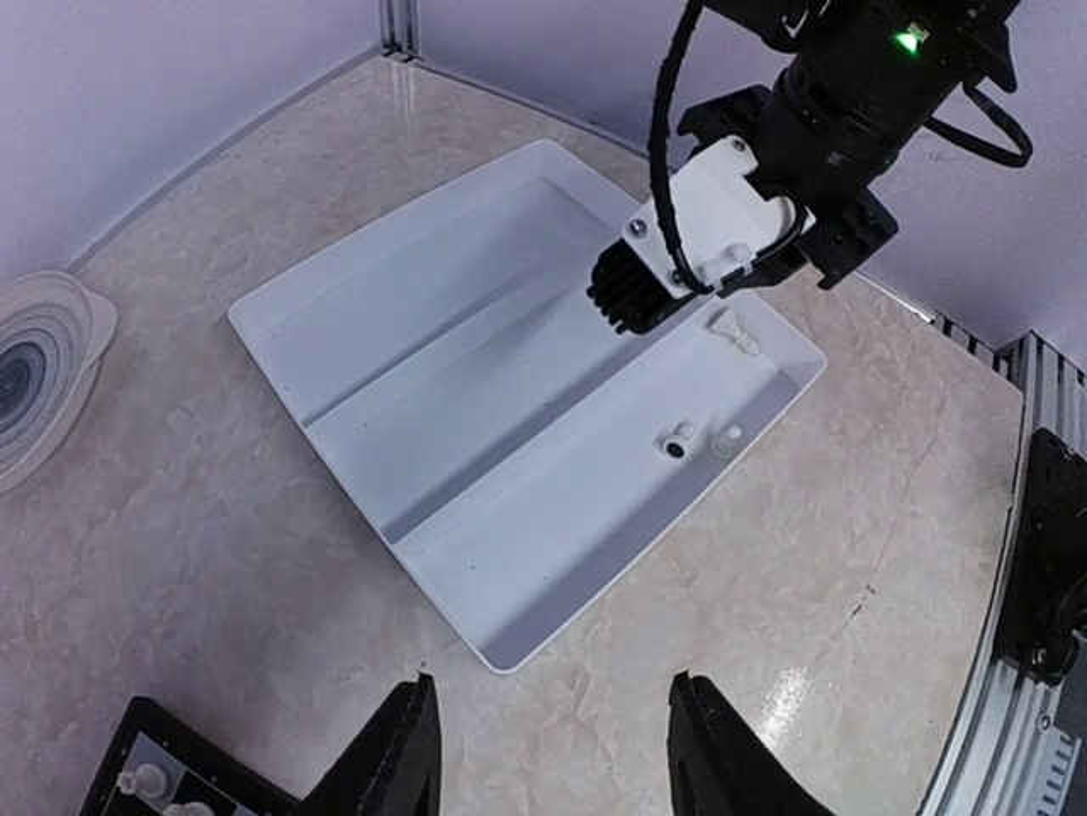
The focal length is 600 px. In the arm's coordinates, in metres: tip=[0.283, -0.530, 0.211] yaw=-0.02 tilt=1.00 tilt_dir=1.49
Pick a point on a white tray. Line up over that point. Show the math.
White tray: pixel (439, 352)
Where the gripper would land: (517, 727)
Gap right in the image ≈ -0.047 m
Gap up in the image ≈ 0.215 m
Image right, in the arm's axes = (cos(yaw), sin(yaw)) = (cos(-0.02), sin(-0.02)) = (1.000, -0.020)
Image up, in the arm's axes = (-sin(yaw), cos(yaw)) = (0.020, 1.000)
Move = gap right × image right + gap up × image up = -0.047 × (1.000, -0.020) + 0.215 × (0.020, 1.000) = (-0.043, 0.216) m
Goal = tip + move = (0.283, -0.530) + (-0.043, 0.216) = (0.240, -0.314) m
Distance to move = √((-0.043)² + 0.216²) = 0.220 m
Lined up to begin with (within 0.02 m)? 0.220 ≥ 0.02, so no
